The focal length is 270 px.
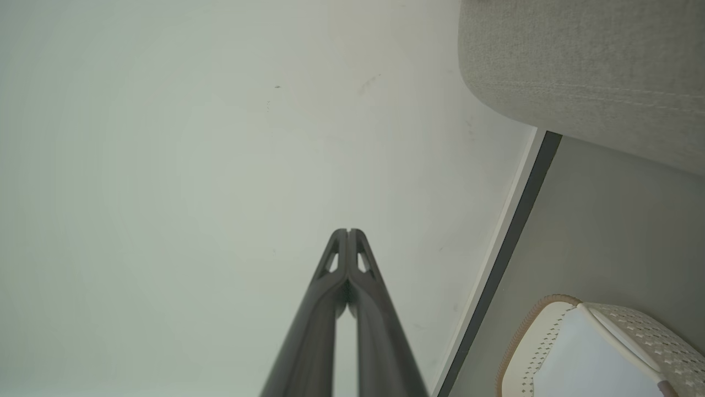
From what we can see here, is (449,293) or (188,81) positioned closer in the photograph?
(188,81)

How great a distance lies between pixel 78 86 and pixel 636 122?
29.69 inches

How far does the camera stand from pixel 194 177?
1.792 feet

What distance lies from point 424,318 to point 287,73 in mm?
687

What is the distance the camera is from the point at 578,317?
0.380 meters

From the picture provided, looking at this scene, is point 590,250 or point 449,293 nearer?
point 590,250

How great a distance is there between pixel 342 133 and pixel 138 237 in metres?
0.517

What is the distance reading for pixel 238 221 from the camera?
59.6 cm

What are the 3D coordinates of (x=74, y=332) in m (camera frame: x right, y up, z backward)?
(-0.765, -0.311, -0.699)

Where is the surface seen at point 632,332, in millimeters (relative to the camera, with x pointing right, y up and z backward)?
(350, -140, -312)

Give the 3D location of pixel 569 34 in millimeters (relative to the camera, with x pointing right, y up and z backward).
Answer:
(150, 128, -174)

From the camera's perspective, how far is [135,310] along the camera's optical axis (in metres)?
0.687

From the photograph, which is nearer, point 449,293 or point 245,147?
point 245,147

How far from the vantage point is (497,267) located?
2.233 ft

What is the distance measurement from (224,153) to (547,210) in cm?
69.9

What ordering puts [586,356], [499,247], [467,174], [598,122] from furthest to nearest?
[499,247], [467,174], [586,356], [598,122]

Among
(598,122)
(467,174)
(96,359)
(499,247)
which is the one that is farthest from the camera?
(96,359)

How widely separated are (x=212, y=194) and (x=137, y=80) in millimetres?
236

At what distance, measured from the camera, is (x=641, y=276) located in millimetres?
390

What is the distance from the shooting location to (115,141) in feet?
1.646

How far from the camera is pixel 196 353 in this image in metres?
0.771

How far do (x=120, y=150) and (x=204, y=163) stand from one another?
160 millimetres

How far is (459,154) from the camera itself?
554 mm
